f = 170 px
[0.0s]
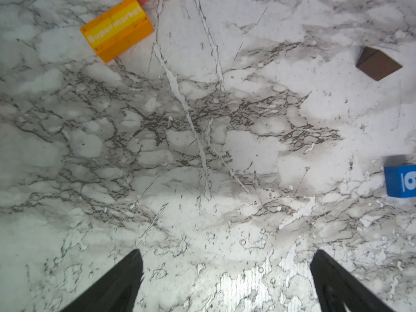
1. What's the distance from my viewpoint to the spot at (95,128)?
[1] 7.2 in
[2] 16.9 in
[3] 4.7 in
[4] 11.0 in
1
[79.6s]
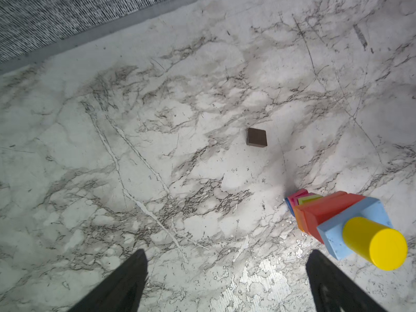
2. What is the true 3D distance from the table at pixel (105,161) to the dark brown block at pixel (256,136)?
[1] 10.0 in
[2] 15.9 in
1
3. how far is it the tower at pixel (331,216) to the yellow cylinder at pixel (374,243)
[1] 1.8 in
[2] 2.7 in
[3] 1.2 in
1
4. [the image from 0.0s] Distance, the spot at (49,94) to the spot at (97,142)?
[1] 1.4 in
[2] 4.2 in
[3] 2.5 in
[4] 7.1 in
3
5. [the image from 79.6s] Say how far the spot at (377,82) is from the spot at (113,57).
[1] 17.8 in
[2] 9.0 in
1
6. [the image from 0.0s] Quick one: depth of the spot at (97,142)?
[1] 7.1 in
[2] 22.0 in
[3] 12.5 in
1
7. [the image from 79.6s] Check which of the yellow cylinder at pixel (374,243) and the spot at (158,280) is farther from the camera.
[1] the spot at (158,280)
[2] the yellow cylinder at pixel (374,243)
1
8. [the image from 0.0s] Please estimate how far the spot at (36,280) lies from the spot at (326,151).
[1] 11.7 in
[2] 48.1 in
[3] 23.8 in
1
